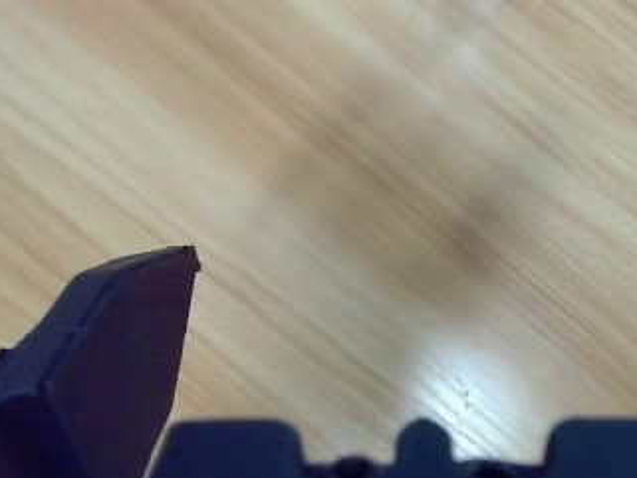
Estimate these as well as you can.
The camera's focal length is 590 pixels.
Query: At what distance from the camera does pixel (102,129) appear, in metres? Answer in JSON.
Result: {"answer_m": 0.307}
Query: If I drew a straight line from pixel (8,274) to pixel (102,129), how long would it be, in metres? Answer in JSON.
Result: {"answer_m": 0.081}
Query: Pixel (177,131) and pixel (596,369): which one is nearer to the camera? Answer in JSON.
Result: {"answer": "pixel (596,369)"}
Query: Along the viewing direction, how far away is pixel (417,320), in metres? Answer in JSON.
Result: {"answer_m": 0.276}
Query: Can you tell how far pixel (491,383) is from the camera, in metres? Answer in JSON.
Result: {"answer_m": 0.267}
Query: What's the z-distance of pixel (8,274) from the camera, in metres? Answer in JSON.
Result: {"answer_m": 0.303}
